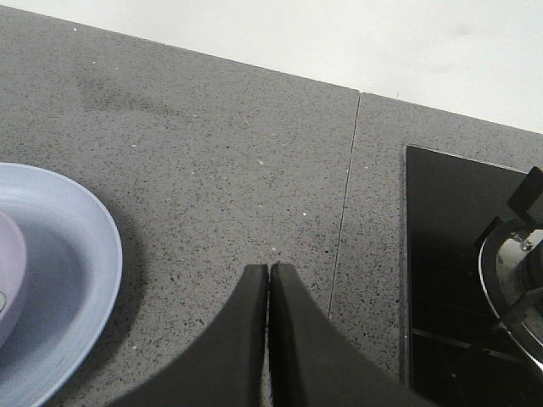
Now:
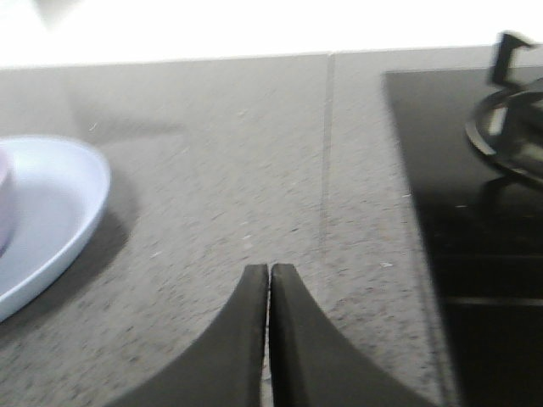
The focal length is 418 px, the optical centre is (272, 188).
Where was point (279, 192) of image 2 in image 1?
hidden
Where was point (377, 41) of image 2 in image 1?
[410, 92]
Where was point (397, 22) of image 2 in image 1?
[436, 80]
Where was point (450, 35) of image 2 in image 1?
[484, 107]
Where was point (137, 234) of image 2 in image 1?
[133, 334]
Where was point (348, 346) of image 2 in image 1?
on the gripper
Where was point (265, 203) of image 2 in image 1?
hidden
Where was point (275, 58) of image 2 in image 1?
[302, 83]
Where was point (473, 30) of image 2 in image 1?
[508, 109]
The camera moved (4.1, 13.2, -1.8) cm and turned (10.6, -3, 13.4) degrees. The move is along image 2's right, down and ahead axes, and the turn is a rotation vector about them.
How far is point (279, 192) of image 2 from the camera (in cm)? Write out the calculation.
In image 1: hidden, so can't triangulate
Estimated depth ≈ 30.3 cm
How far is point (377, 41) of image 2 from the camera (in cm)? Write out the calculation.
In image 1: (410, 92)
Lens distortion: small
Without the rotation = (410, 92) rotated by (-10.6, 3, -13.4) degrees = (413, 138)
Shift in y = 138 - 41 = 97 px
Pixels from centre = 138 - 188 = -50 px
Depth = (focal length · move down - pixels from centre · move ahead) / shift = (418 · 13.2 - (-50) · (-1.8)) / 97 = (5517.6 - 90) / 97 = 5427.6 / 97 = 56.0 cm
